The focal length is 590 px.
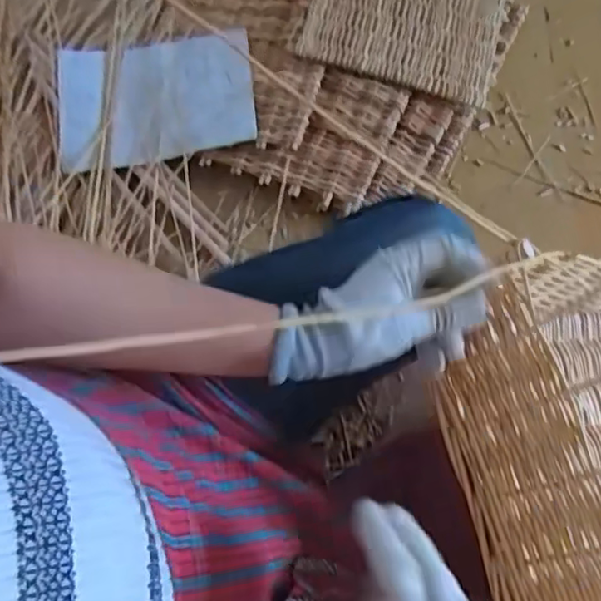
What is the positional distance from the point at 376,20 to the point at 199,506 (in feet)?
2.719

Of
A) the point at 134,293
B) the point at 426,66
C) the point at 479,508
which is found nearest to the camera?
the point at 134,293

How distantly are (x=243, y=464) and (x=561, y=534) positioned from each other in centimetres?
24.6

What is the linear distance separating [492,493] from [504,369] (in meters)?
0.098

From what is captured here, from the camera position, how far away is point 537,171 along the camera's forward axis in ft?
3.029

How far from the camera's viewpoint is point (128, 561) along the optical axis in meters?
0.265

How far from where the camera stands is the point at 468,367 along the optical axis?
1.534 feet

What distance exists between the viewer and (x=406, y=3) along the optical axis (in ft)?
3.123

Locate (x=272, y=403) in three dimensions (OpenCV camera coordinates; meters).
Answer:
(-0.022, 0.094, 0.562)

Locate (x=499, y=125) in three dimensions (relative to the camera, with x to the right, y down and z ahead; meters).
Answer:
(0.342, -0.301, 0.961)

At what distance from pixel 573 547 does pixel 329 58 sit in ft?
2.676

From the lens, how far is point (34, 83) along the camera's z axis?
1018 mm

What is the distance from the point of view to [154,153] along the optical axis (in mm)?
966

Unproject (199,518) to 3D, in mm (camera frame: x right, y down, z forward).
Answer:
(-62, 142, 411)

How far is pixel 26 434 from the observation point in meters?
0.250

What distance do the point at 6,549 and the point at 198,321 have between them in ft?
0.672

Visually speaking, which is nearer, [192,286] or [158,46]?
[192,286]

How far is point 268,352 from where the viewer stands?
0.418 m

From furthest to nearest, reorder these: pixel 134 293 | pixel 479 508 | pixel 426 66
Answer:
pixel 426 66 > pixel 479 508 > pixel 134 293

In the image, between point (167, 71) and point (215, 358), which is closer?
point (215, 358)

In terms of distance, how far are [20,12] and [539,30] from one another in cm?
91.4

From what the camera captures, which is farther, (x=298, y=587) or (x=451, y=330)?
(x=298, y=587)

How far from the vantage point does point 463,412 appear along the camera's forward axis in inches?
18.70
